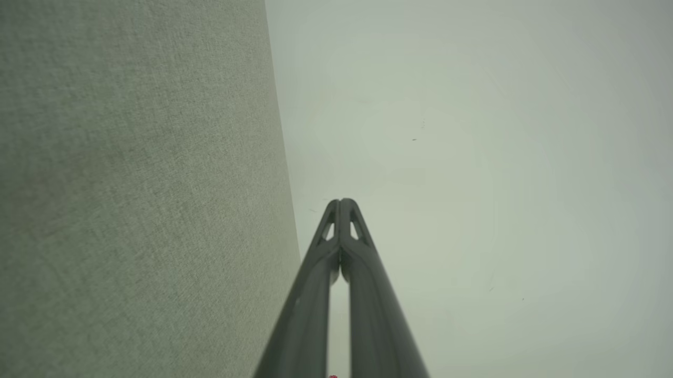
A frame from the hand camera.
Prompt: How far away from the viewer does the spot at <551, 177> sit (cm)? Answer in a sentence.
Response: In this image, the depth of the spot at <551, 177> is roughly 41.0 centimetres.

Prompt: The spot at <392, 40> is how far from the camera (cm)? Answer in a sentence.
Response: The range from the camera to the spot at <392, 40> is 45.0 centimetres.

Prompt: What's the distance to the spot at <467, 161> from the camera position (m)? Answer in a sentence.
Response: The spot at <467, 161> appears at a camera distance of 0.515 metres.

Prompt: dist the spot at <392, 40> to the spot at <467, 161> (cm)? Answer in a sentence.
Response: The actual distance between the spot at <392, 40> and the spot at <467, 161> is close to 27.6 centimetres.

